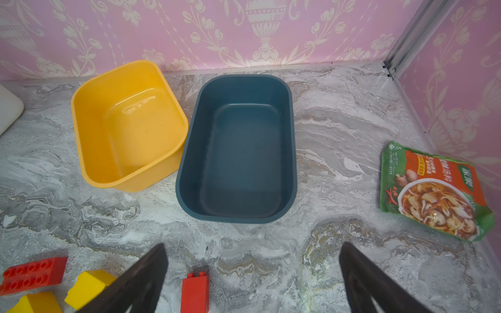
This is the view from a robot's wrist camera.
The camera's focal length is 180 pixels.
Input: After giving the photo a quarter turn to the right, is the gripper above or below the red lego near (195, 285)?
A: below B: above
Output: A: below
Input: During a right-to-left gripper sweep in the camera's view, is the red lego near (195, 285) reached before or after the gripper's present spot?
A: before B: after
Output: B: after
